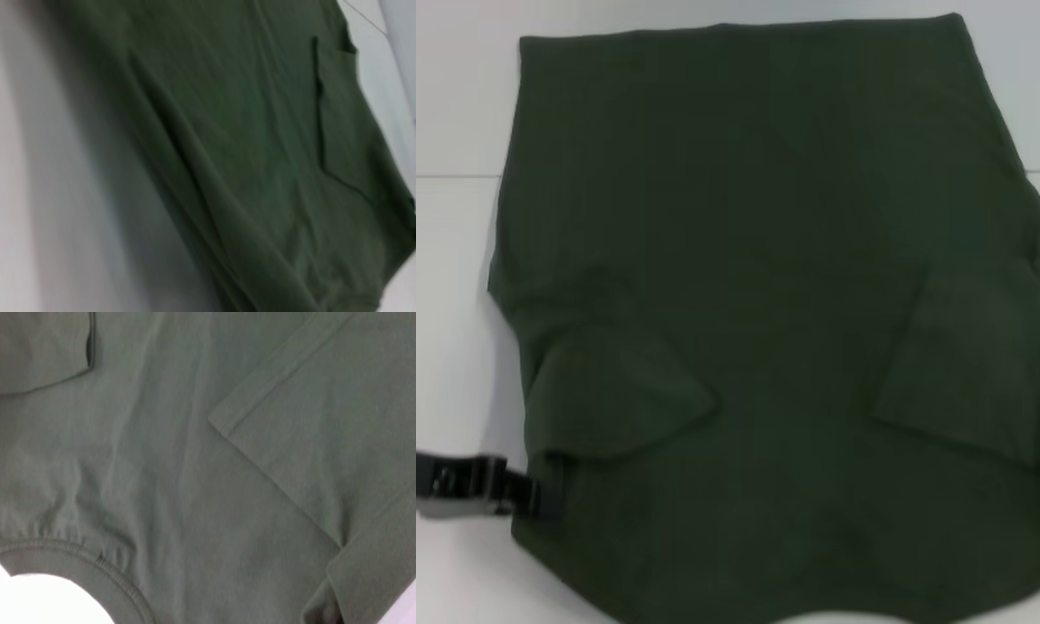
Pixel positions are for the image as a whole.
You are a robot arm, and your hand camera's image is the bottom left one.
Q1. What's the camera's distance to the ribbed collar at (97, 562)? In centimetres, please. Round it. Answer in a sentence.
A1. The ribbed collar at (97, 562) appears at a camera distance of 28 cm.

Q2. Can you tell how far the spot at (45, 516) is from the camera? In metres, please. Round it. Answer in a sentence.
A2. The spot at (45, 516) is at a depth of 0.31 m.

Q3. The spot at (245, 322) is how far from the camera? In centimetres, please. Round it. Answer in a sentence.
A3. Measured from the camera, the spot at (245, 322) is 27 cm away.

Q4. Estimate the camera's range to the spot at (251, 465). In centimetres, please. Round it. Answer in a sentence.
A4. The distance between the lens and the spot at (251, 465) is 25 cm.

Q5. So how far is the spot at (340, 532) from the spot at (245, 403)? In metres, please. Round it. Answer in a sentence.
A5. The straight-line distance between the spot at (340, 532) and the spot at (245, 403) is 0.10 m.

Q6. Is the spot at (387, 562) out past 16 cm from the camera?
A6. yes

